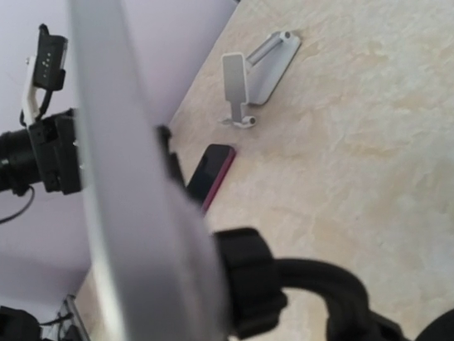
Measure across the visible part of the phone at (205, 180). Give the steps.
Actual size ≈ 8.3 cm
Endpoints: (196, 200), (223, 145)
Size in the image = √((223 - 196)² + (200 - 145)²) = 61 px
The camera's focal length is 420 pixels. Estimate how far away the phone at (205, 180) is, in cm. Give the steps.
Distance from the camera = focal length × actual size / size in the image = 420 × 8.3 / 61 = 57.1 cm
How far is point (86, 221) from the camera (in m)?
0.83
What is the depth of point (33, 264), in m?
0.80
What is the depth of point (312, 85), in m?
0.48
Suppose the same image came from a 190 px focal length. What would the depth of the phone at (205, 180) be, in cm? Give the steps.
Distance from the camera = focal length × actual size / size in the image = 190 × 8.3 / 61 = 25.9 cm
